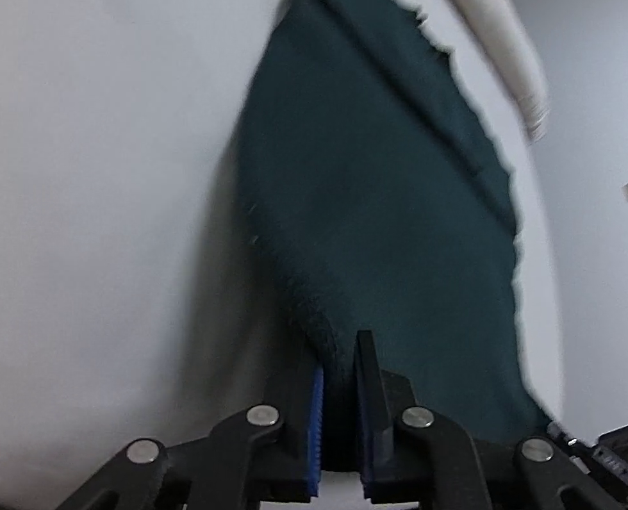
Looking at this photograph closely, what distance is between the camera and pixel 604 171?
127.6 centimetres

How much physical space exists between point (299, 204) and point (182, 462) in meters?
0.156

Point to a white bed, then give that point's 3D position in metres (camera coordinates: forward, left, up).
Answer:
(16, 147), at (0.109, 0.111, 0.037)

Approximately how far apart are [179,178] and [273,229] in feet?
0.162

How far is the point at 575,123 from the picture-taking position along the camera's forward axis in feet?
4.675

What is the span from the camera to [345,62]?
27.4cm

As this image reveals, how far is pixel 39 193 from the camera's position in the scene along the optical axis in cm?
11.5

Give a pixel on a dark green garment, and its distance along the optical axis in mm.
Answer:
(368,205), 251 mm

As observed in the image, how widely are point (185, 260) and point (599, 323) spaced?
1.510 meters

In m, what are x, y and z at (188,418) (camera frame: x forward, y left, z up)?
(0.143, 0.051, -0.066)

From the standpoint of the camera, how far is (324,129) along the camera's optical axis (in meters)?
0.238

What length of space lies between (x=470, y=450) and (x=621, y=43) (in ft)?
7.450

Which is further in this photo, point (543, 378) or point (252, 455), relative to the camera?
point (543, 378)

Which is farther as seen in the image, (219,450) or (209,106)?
(209,106)

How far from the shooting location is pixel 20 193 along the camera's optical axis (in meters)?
0.109

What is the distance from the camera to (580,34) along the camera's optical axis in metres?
1.502

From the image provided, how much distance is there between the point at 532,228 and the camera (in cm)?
66.9

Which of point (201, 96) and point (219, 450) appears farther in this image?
point (201, 96)

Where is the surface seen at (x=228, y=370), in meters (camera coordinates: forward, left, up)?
(0.162, 0.038, -0.050)
